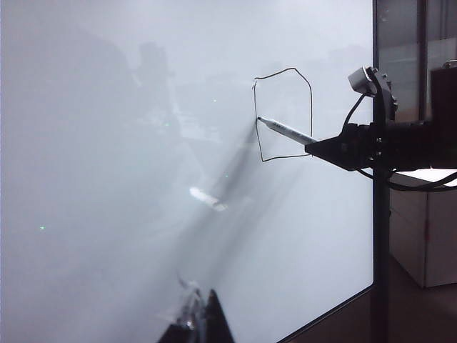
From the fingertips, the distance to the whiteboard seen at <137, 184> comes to 38 cm.
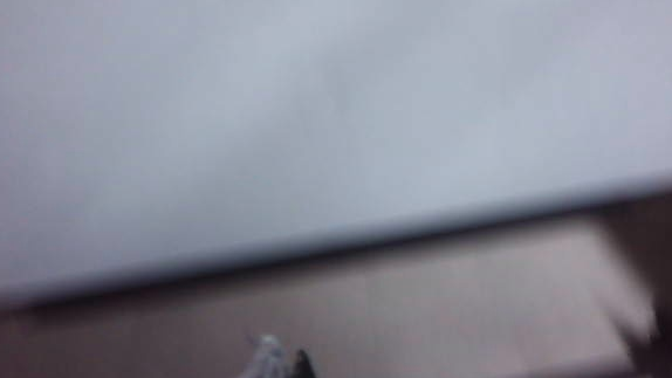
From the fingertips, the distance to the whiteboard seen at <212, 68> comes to 35 cm.
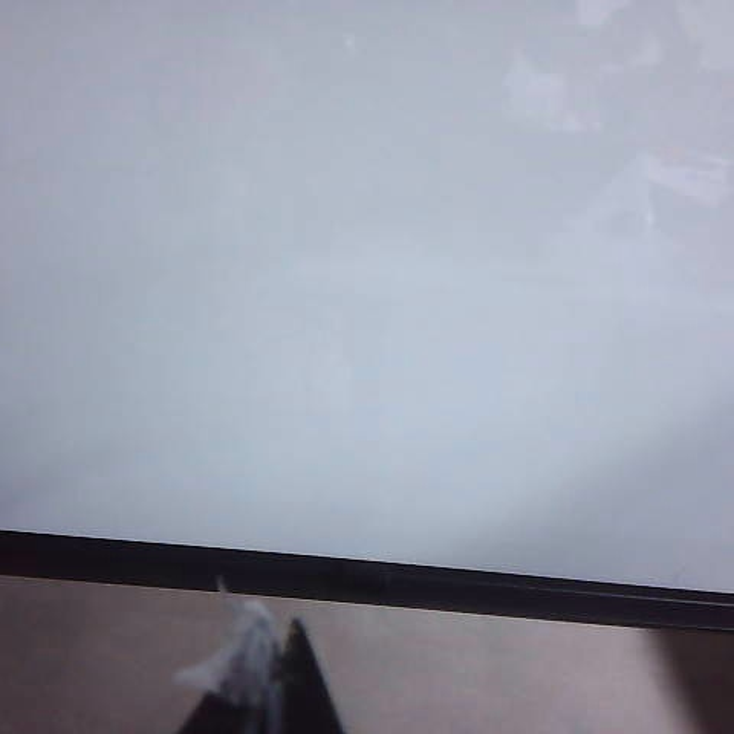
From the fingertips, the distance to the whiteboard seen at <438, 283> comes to 32 cm.
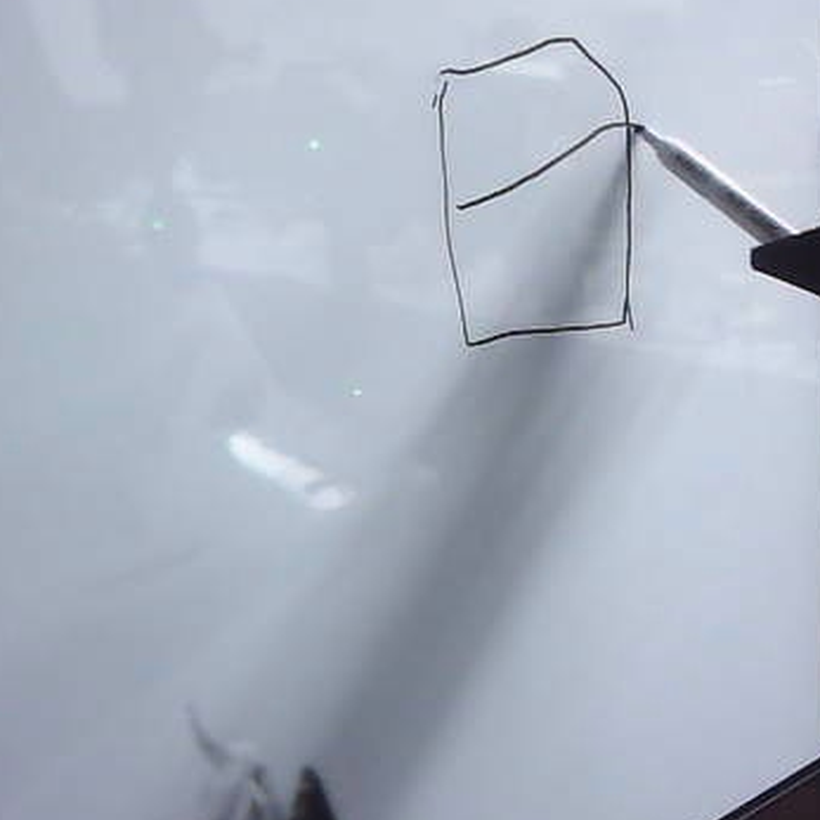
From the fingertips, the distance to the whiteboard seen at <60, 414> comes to 38 cm.
